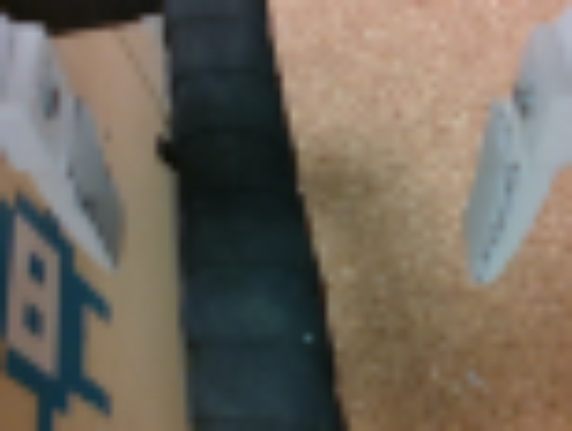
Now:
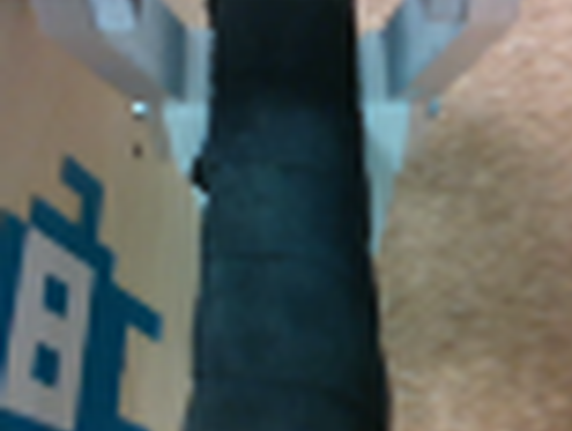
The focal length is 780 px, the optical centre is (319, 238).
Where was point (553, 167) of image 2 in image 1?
out of view
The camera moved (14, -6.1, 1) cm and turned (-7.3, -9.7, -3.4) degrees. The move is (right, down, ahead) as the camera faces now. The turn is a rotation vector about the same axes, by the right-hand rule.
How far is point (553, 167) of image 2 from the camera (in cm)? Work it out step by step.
In image 1: out of view, so can't triangulate
Depth by eye ≈ 27.9 cm
